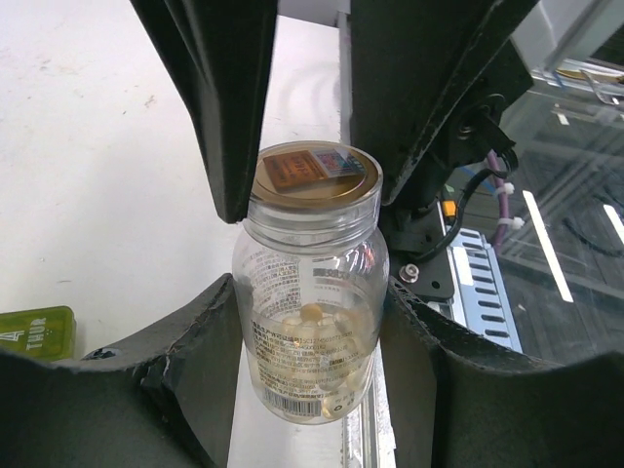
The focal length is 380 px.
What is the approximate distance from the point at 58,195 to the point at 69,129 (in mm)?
67

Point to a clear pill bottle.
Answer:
[312, 292]

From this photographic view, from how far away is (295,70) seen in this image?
1.295ft

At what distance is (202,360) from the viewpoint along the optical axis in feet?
0.292

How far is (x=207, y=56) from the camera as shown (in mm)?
62

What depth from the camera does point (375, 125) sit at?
0.108m

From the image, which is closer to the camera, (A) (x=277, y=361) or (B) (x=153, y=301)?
(A) (x=277, y=361)

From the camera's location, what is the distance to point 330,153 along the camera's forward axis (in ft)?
0.358

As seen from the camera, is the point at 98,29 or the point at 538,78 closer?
the point at 98,29

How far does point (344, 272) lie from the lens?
0.342ft

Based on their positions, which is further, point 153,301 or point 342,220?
point 153,301

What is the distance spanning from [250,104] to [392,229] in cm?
22.8

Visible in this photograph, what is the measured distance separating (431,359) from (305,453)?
150 millimetres

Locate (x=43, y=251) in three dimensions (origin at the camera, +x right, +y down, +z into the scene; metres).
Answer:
(-0.163, 0.008, 0.229)

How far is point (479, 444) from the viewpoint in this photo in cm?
6.0

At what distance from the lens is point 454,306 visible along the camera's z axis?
269mm

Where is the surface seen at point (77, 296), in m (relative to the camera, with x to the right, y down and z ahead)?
(-0.135, 0.034, 0.218)

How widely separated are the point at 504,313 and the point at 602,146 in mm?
300
